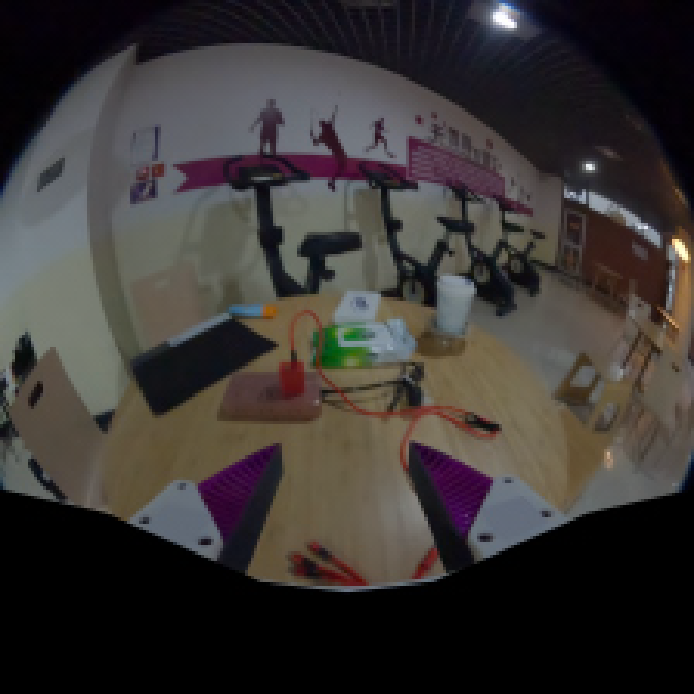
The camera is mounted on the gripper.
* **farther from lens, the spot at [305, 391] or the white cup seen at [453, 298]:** the white cup seen at [453, 298]
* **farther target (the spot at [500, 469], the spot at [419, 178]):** the spot at [419, 178]
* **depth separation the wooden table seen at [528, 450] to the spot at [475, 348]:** 27 cm
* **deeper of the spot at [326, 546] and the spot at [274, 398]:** the spot at [274, 398]
